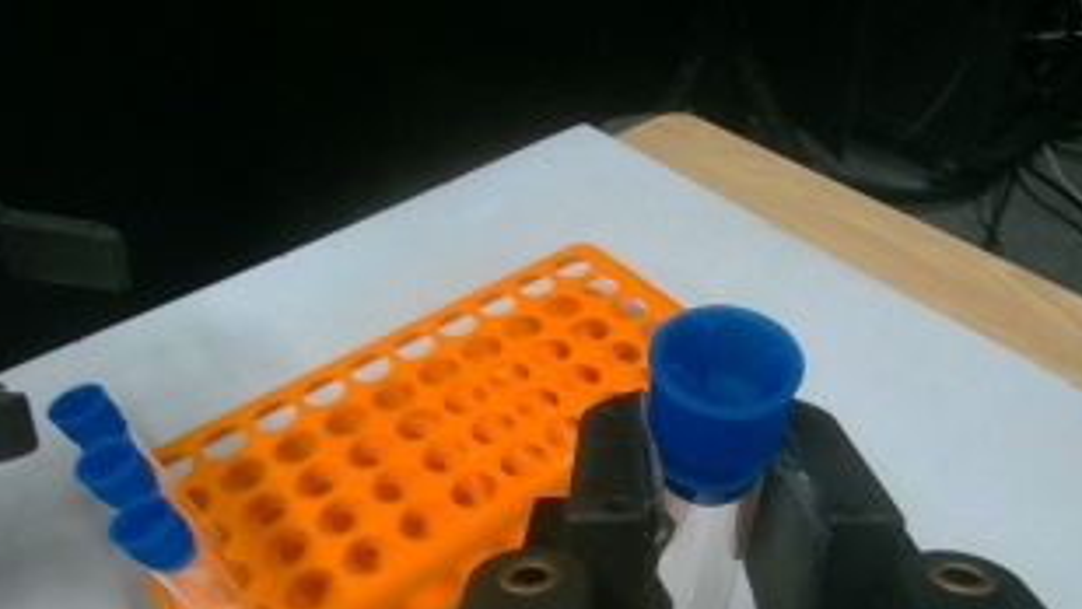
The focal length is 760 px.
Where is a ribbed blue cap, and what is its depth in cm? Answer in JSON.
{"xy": [89, 418], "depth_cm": 22.2}
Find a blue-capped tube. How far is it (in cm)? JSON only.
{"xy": [155, 533], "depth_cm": 19.8}
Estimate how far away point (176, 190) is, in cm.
101.8
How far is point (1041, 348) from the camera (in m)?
0.425
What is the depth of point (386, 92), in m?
1.181
